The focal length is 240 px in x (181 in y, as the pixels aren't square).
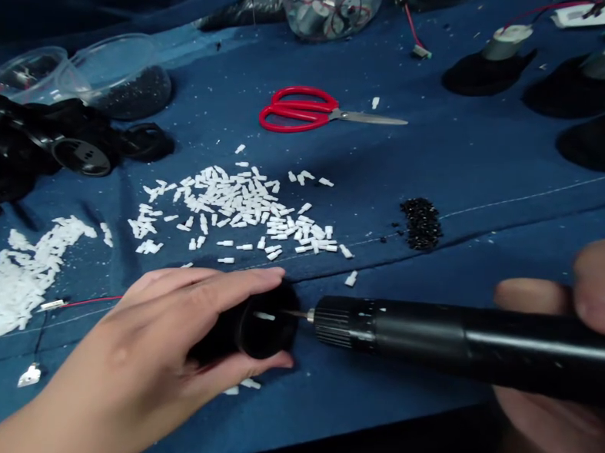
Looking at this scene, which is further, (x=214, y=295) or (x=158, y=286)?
(x=158, y=286)

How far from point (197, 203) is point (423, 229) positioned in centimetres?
19.4

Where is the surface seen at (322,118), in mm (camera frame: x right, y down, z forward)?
(18, -148, 255)

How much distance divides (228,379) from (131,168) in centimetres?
27.9

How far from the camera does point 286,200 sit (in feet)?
0.720

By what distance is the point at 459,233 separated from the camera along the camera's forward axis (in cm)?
19.7

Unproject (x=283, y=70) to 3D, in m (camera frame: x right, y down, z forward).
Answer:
(-0.025, -0.261, 0.299)

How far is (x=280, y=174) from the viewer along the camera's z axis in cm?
23.0

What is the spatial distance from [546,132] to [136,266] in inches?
15.01

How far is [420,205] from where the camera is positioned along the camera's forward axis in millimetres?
209

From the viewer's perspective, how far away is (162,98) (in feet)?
0.915

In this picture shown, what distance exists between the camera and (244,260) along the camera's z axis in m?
0.199

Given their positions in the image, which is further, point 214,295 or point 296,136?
point 296,136

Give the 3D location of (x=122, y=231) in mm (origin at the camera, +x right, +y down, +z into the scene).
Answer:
(-174, 7, 206)

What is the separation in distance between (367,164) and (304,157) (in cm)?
5.8

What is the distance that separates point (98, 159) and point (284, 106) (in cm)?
22.2

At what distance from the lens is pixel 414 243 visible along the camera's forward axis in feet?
0.646

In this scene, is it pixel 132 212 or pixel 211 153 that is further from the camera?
pixel 211 153

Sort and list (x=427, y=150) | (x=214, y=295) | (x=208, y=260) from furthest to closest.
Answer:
(x=427, y=150) → (x=208, y=260) → (x=214, y=295)

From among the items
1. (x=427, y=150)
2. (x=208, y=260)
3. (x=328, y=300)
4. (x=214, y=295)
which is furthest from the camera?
(x=427, y=150)

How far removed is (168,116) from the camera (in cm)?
28.0

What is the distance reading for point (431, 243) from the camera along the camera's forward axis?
7.67 inches

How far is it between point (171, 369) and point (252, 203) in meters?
0.164
